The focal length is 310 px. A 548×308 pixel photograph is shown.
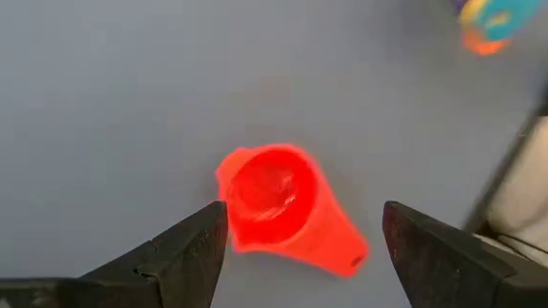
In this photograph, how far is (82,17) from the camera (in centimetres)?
19.6

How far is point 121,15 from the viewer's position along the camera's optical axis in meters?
0.202

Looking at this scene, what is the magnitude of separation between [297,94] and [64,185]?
176 mm

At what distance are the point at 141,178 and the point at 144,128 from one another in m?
0.035

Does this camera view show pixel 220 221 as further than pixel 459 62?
No

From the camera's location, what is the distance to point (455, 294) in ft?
0.225

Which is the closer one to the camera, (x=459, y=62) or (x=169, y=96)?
(x=169, y=96)

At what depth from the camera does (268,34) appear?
23.5 cm

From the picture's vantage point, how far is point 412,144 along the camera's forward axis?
288 millimetres

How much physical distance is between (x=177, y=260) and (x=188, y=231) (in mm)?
14

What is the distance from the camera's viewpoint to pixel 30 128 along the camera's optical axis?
0.195 metres

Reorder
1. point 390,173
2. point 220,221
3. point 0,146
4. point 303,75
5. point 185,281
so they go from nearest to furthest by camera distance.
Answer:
point 185,281 → point 220,221 → point 0,146 → point 303,75 → point 390,173

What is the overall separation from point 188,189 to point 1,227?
116mm

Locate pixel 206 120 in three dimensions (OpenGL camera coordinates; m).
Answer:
(-0.049, 0.024, -0.229)

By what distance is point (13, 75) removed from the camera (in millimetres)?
188

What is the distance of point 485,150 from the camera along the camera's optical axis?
0.313m

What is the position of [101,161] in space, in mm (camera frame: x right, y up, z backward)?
(-116, -5, -210)

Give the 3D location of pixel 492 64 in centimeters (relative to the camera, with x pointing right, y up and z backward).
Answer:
(21.4, 8.8, -30.1)

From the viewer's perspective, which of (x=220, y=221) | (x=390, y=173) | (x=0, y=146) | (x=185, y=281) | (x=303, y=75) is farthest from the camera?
(x=390, y=173)

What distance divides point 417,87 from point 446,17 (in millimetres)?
68

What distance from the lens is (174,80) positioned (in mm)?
218

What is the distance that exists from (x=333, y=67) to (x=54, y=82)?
197 mm

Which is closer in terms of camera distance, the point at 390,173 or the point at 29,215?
the point at 29,215
